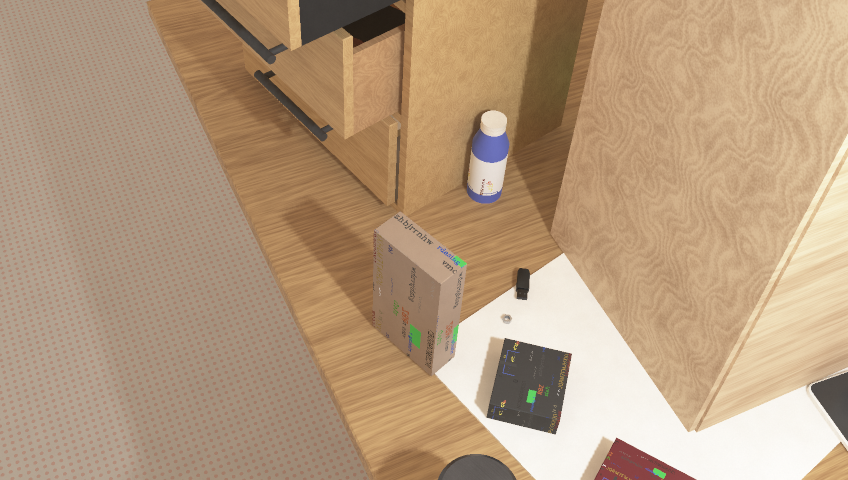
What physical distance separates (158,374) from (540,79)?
120.0 cm

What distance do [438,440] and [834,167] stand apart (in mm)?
481

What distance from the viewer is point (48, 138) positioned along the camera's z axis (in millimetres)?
2462

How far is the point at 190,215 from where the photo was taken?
2.323 meters

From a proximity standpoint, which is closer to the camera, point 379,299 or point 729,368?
point 729,368

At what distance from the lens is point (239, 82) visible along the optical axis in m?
1.330

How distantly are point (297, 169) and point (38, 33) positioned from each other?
1.810 m

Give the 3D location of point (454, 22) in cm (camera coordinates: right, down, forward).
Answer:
(3.1, -22.4, 100.5)

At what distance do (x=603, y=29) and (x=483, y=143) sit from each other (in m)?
0.247

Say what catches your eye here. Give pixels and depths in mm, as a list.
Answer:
- box [529, 386]: 1008 mm

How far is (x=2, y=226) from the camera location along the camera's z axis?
2.274 metres

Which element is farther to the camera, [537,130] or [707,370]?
[537,130]

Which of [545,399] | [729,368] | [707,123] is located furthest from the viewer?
[545,399]

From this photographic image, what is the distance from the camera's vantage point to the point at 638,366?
41.97 inches

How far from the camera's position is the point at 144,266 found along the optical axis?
2221 millimetres

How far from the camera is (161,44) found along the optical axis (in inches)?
106.78

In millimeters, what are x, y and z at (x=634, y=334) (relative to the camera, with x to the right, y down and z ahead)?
(229, 103, 1061)

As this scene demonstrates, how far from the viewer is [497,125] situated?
112.4cm
